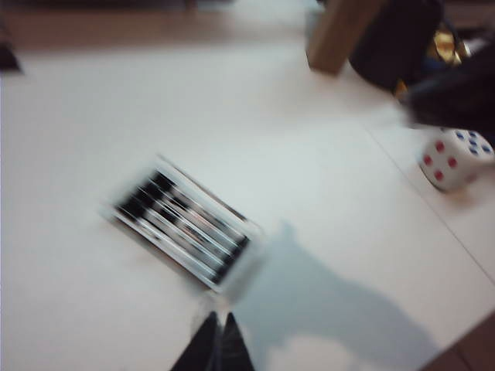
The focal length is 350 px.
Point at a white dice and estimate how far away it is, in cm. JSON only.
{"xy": [455, 158], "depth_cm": 57.0}
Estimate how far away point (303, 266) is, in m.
0.445
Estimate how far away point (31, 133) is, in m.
0.436
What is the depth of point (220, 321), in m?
0.380
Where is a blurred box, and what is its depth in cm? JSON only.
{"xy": [249, 229], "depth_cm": 44.2}
